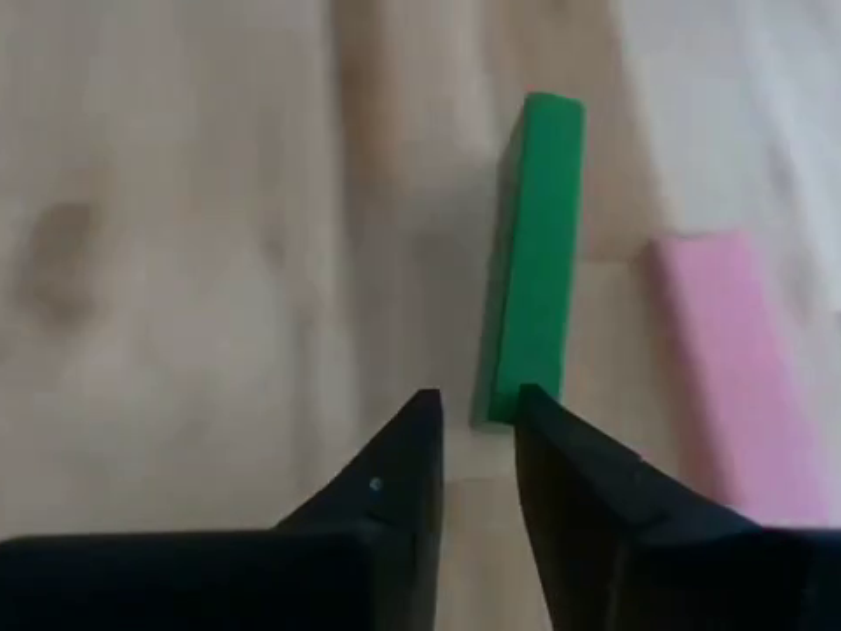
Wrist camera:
<question>If pixels are streamed from the bottom row upward, does the pink block at pixel (750, 437) arrive before the green block at pixel (540, 165)? Format: JSON</question>
<answer>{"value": "yes"}</answer>
<question>If this photo were mirrored horizontally, would the green block at pixel (540, 165) appear to the left or right of the pink block at pixel (750, 437)? Format: JSON</question>
<answer>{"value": "right"}</answer>
<question>After rotating the picture half a turn, is the green block at pixel (540, 165) on the right or left of the pink block at pixel (750, 437)? Format: JSON</question>
<answer>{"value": "right"}</answer>
